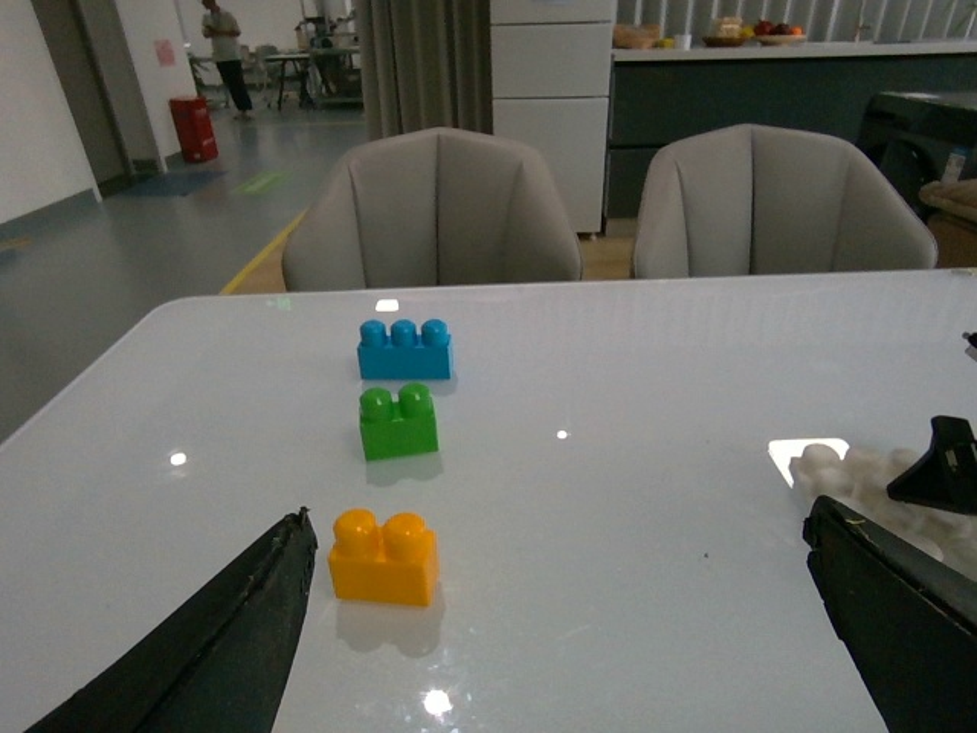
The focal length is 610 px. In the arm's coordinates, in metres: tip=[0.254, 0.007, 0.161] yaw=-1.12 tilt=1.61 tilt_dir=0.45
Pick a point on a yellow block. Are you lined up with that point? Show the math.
Yellow block: at (386, 559)
Where the gripper would land if lowered straight down: below the picture
Error right in the picture ≈ -0.068 m
Error up in the picture ≈ 0.204 m
Picture right, in the arm's axes = (cos(yaw), sin(yaw)) = (cos(-1.12), sin(-1.12)) = (0.436, -0.900)
Picture up, in the arm's axes = (-sin(yaw), cos(yaw)) = (0.900, 0.436)
Move = error right * picture right + error up * picture up = -0.068 * (0.436, -0.900) + 0.204 * (0.900, 0.436) = (0.154, 0.150) m
Goal = tip + move = (0.254, 0.007) + (0.154, 0.150) = (0.408, 0.157) m
Length of the move = sqrt(0.154^2 + 0.150^2) = 0.215 m
Lined up (within 0.02 m)? 0.215 >= 0.02, so no
